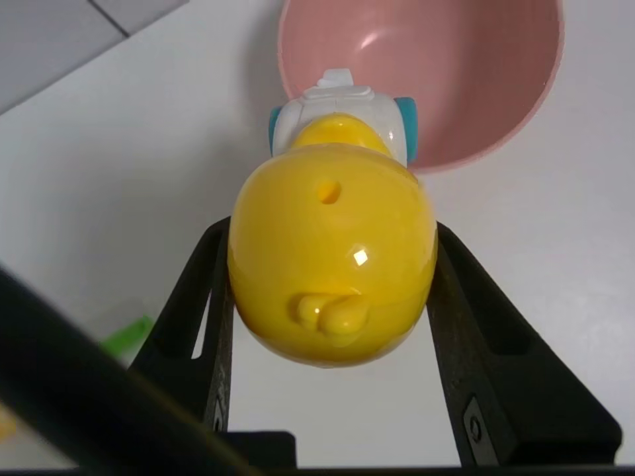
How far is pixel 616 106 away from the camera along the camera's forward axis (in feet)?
0.966

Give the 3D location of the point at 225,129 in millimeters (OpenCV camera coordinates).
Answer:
(-70, -82, 322)

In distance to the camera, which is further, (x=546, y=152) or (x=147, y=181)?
(x=147, y=181)

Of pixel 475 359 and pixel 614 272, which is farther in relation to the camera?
pixel 614 272

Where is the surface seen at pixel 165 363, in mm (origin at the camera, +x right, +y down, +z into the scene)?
(-30, 25, 82)

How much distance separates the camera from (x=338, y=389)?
301 millimetres

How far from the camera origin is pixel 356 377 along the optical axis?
301mm

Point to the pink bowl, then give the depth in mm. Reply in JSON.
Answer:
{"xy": [464, 79], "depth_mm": 286}

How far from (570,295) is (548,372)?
24.3cm

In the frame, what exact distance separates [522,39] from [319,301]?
0.753ft

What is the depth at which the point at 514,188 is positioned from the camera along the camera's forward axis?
298 mm

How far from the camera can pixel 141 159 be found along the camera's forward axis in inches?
12.88

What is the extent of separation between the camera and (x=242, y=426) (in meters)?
0.307

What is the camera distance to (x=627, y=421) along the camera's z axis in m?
0.282

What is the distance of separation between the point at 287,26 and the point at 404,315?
20.6 cm

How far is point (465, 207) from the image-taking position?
0.300 meters

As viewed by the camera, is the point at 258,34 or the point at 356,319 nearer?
the point at 356,319

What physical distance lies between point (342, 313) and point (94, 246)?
29.8 cm
